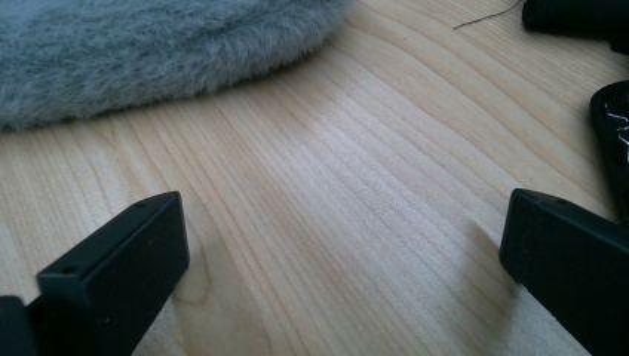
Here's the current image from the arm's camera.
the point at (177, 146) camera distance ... 11.4 cm.
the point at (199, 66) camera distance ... 10.7 cm.
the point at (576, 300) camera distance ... 6.3 cm.
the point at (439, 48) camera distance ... 13.6 cm.
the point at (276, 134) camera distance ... 11.6 cm.
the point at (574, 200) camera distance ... 10.4 cm.
